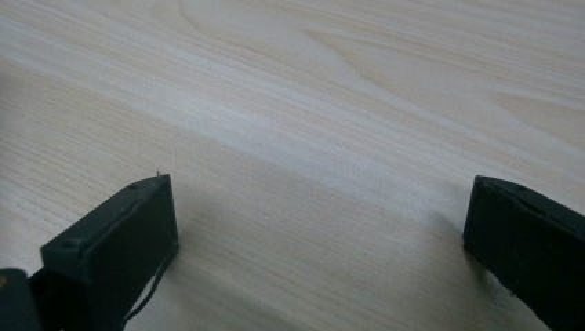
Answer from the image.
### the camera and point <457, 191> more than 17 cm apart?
no

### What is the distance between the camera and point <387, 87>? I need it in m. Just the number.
0.125

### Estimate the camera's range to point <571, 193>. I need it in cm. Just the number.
10.3

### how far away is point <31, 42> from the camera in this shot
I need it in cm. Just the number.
13.9

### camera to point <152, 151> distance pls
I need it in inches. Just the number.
4.4

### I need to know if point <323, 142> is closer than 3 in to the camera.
no

